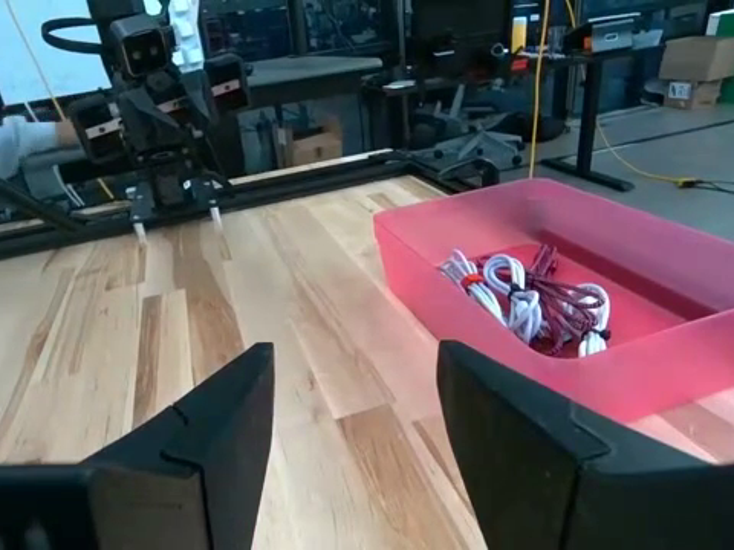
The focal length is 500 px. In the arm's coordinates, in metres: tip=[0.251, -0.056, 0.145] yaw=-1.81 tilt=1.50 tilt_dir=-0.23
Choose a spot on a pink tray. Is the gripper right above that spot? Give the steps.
Pink tray: at (701, 292)
Where the gripper would land: below the picture
Gap right in the picture ≈ 0.256 m
Gap up in the picture ≈ 0.229 m
Picture right, in the arm's axes = (cos(yaw), sin(yaw)) = (cos(-1.81), sin(-1.81)) = (-0.237, -0.972)
Picture up, in the arm's axes = (-sin(yaw), cos(yaw)) = (0.972, -0.237)
Move = gap right · picture right + gap up · picture up = 0.256 · (-0.237, -0.972) + 0.229 · (0.972, -0.237) = (0.162, -0.303) m
Goal = tip + move = (0.251, -0.056) + (0.162, -0.303) = (0.413, -0.359) m
Length of the move = √(0.162² + (-0.303)²) = 0.344 m
Lined up (within 0.02 m)? 0.344 ≥ 0.02, so no
